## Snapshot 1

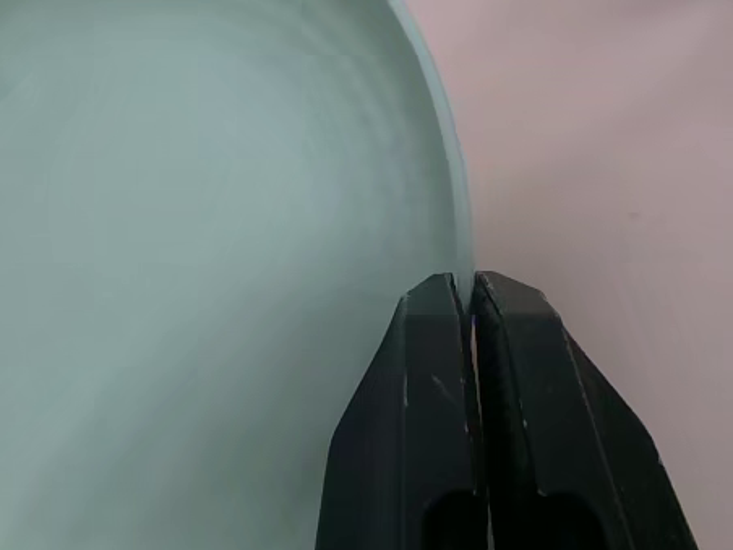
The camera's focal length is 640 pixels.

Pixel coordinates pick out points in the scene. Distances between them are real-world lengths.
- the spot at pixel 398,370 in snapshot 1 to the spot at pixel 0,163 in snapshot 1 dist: 6 in
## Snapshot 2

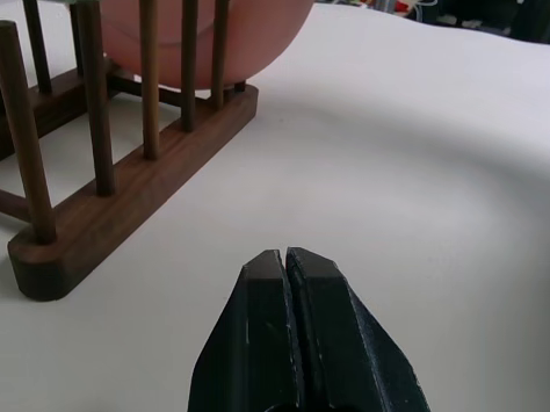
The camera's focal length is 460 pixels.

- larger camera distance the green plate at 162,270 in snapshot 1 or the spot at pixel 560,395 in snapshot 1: The green plate at 162,270 in snapshot 1
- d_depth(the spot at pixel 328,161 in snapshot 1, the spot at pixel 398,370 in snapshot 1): 2 in
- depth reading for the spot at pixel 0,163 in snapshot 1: 7 in
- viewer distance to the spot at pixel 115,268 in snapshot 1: 6 in
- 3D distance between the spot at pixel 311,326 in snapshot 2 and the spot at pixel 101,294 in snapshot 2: 5 in
